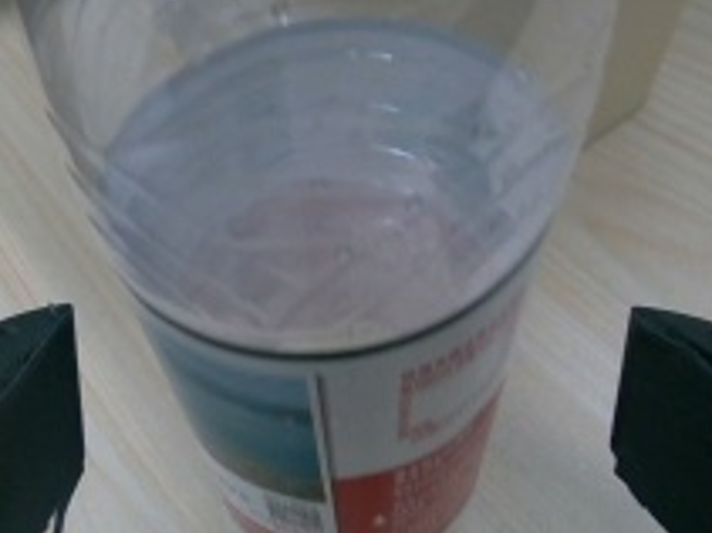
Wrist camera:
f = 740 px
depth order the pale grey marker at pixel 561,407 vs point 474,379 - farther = not found
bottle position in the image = 329,281
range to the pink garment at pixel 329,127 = not in the image
